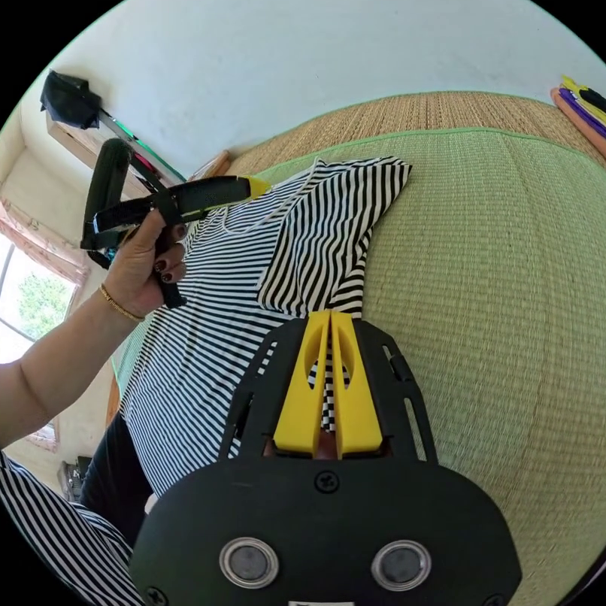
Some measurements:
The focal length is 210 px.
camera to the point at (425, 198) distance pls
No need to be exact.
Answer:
I'd say 198 millimeters.
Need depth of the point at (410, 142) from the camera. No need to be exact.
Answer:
Maybe 253 millimeters.
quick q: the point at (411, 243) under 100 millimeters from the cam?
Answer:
nope
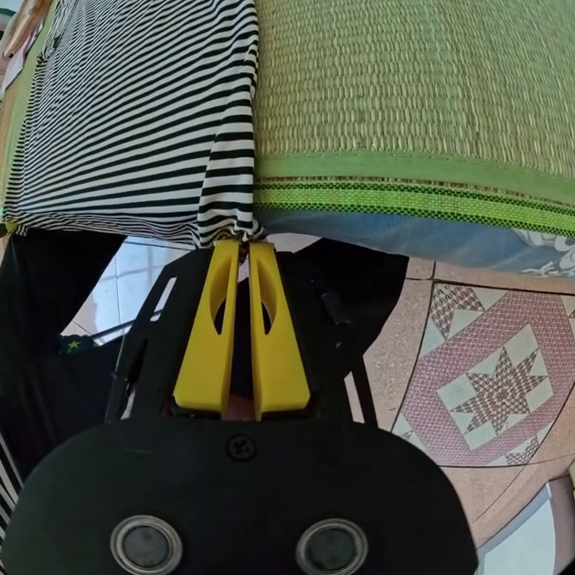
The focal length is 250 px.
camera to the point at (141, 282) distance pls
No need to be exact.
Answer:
I'd say 1165 millimeters.
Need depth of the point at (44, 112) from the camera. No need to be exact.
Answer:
Maybe 250 millimeters.
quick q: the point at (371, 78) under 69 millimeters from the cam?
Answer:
nope
